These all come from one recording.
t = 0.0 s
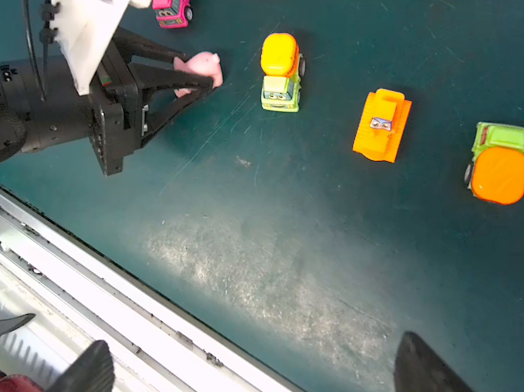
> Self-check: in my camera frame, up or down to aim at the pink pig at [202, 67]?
up
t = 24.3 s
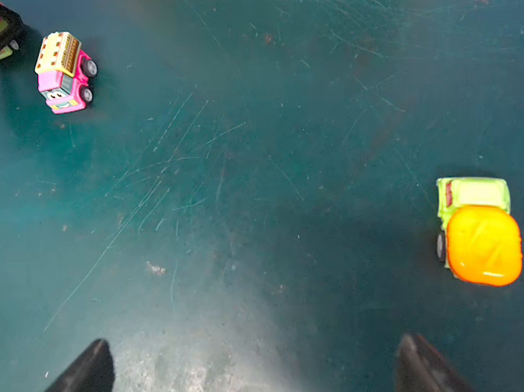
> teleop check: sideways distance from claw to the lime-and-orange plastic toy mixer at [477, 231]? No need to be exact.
right: 4 inches
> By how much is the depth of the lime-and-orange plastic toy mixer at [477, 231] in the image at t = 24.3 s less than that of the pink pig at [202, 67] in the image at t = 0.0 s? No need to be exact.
6 inches
